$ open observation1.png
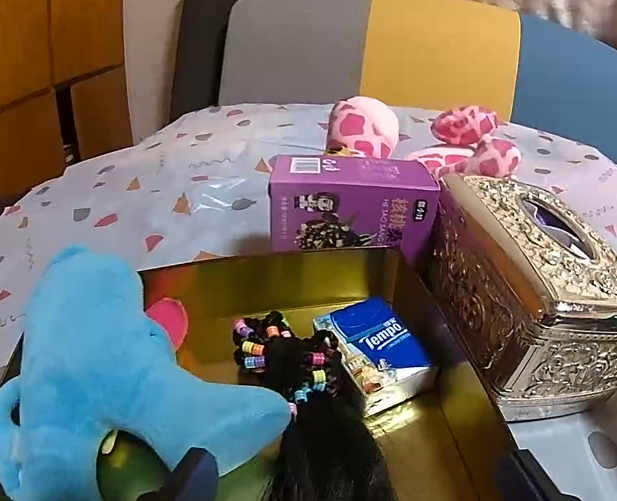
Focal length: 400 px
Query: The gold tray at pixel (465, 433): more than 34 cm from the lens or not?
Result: No.
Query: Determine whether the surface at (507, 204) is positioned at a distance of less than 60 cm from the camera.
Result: Yes.
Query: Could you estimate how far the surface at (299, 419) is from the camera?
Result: ~19.4 cm.
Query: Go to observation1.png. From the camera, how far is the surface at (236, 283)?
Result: ~28.9 cm.
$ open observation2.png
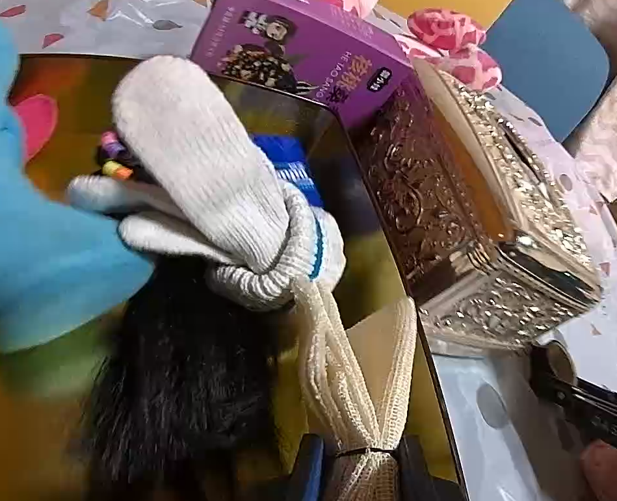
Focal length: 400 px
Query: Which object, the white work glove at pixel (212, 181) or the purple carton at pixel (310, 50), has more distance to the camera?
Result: The purple carton.
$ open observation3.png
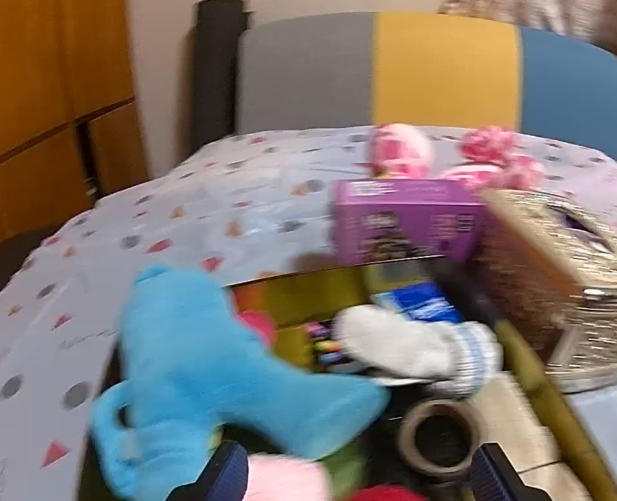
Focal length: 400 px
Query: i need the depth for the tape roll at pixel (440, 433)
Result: ~20.7 cm.
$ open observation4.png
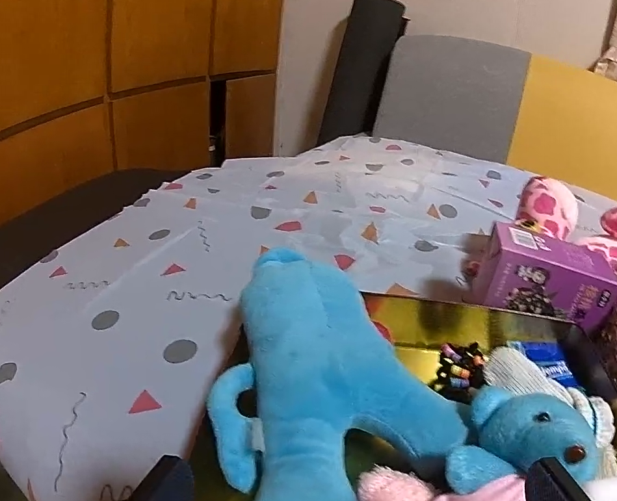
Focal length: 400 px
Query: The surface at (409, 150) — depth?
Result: ~91.0 cm.
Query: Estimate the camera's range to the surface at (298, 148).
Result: ~156.2 cm.
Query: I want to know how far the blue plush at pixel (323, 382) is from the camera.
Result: ~20.1 cm.
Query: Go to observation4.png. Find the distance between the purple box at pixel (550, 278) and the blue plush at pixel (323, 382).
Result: ~20.7 cm.
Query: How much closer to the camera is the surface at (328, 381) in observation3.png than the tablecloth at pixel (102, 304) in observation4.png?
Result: 17.3 cm.
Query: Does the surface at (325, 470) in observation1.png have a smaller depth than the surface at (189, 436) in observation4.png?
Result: Yes.
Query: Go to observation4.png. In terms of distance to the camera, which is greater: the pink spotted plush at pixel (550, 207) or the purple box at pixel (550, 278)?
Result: The pink spotted plush.
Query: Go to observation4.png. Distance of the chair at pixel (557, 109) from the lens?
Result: ~84.2 cm.
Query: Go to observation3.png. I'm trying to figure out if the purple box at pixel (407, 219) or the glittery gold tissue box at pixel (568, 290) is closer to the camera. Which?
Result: The glittery gold tissue box.
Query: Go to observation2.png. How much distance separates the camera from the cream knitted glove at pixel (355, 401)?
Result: ~11.0 cm.
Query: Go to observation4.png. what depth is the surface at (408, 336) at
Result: ~31.9 cm.
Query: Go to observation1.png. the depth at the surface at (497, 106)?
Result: ~86.8 cm.
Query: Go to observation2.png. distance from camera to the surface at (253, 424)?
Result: ~12.8 cm.
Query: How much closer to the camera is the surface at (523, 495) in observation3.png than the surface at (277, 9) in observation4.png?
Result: 124.2 cm.
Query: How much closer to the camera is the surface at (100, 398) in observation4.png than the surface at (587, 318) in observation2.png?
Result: 13.6 cm.
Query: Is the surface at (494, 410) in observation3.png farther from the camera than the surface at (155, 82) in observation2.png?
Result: Yes.
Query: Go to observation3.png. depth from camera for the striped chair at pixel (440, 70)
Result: ~92.8 cm.
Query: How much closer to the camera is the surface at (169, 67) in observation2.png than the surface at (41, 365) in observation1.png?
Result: 7.0 cm.
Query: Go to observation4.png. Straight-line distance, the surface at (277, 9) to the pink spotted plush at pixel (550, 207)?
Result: ~133.8 cm.
